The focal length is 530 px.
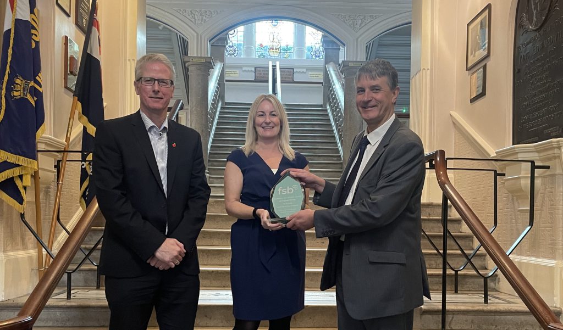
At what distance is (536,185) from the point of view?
3.92 m

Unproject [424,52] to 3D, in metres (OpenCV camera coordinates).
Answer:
(1.58, -1.24, 5.80)

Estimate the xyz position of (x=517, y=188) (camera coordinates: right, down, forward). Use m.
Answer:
(1.81, 0.18, 4.02)

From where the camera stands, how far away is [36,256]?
12.5ft

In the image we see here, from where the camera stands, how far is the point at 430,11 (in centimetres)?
579

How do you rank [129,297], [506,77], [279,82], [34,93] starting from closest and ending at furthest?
[129,297] < [34,93] < [506,77] < [279,82]

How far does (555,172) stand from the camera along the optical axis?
3.73 meters

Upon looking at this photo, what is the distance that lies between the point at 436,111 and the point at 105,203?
446 centimetres

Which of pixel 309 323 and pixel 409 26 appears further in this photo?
pixel 409 26

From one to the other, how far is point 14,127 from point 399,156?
2.53 meters

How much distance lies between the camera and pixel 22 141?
3.32 metres

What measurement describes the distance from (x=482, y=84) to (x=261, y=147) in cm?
316

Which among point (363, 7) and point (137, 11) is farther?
point (363, 7)

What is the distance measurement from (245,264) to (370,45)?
11.7 m

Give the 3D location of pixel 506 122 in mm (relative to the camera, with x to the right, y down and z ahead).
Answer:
(1933, -363, 4512)

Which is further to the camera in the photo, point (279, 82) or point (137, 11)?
point (279, 82)

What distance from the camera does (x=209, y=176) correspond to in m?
7.31

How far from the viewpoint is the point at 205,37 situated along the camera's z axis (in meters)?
11.6

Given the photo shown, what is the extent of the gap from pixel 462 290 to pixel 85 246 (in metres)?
3.12

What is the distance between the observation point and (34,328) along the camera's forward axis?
340 cm

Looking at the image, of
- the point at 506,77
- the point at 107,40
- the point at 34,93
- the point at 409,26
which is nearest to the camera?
the point at 34,93

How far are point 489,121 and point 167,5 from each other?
28.4 ft

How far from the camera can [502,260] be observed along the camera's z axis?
262cm
